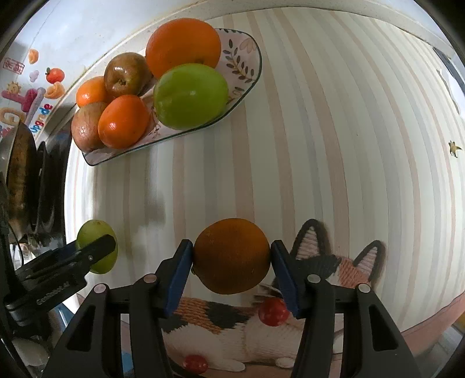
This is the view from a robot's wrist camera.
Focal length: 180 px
Can you measure the desk at (334, 145) to the plate at (244, 58)? [millimetres]
Answer:
123
Not the length, the width: how wide is the orange at (231, 256)? [millimetres]
Answer:
45
Which is more close to camera, the plate at (244, 58) or the orange at (231, 256)?
Answer:
orange
